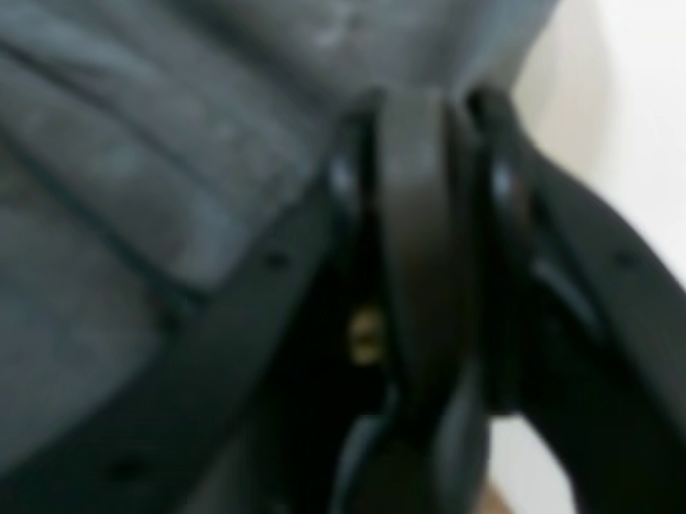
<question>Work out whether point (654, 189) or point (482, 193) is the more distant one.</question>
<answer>point (654, 189)</answer>
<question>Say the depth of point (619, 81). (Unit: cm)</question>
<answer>12.7 cm</answer>
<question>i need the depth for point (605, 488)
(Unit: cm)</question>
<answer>7.8 cm</answer>
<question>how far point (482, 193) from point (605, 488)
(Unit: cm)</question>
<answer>3.7 cm</answer>
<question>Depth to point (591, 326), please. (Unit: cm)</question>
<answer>7.6 cm</answer>
